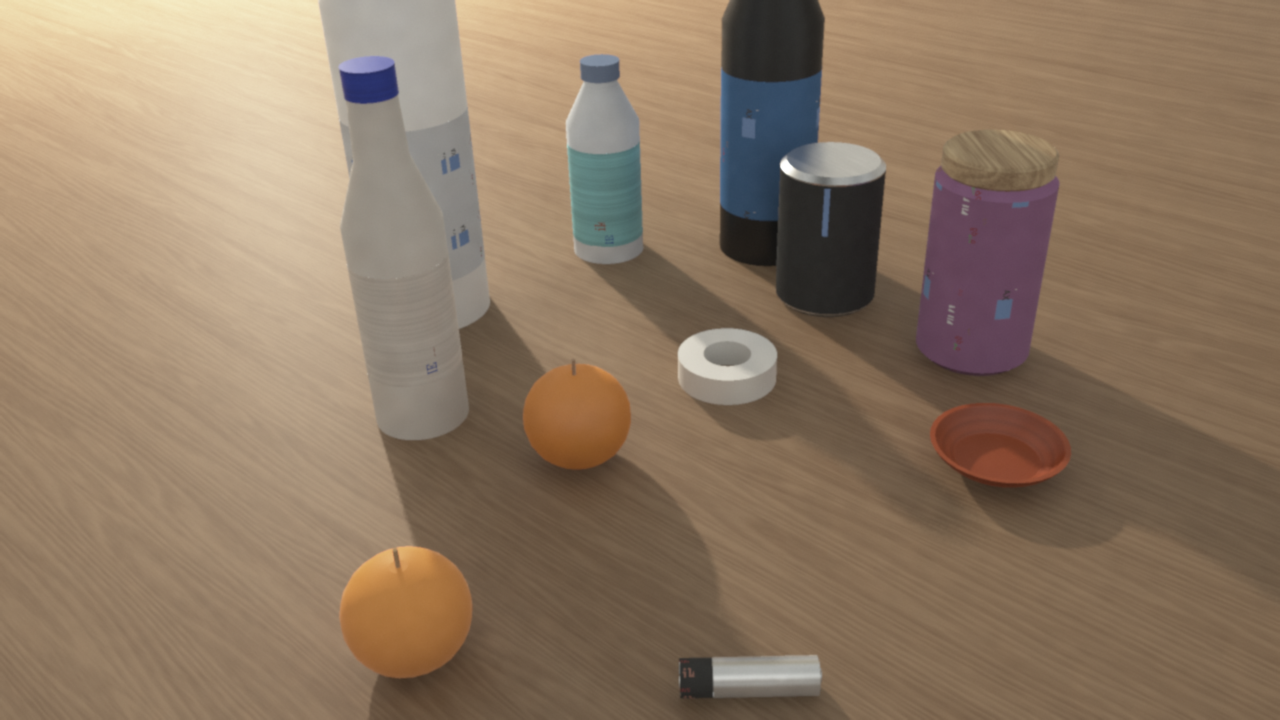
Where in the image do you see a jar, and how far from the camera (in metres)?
(986, 250), 0.696 metres

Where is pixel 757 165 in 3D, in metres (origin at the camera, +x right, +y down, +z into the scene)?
(0.089, -0.148, 0.851)

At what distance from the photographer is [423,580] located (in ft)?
1.702

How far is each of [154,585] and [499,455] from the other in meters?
0.205

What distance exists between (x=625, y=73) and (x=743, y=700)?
945 mm

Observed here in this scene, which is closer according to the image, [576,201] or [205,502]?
[205,502]

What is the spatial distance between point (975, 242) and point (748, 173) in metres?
0.216

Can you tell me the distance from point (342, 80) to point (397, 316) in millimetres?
138

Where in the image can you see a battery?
[749, 676]

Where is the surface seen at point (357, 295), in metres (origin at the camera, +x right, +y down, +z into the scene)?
(-0.167, -0.038, 0.664)

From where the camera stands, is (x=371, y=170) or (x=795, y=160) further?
(x=795, y=160)

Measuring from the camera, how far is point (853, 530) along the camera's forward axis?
0.622 meters

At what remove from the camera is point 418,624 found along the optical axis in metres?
0.510

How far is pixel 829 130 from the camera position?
3.759 feet

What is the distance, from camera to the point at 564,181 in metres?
1.054

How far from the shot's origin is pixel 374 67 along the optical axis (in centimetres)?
60.6

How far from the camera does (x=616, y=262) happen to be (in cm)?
90.7

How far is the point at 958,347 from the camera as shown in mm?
738

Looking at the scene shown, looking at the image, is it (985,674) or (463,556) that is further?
(463,556)
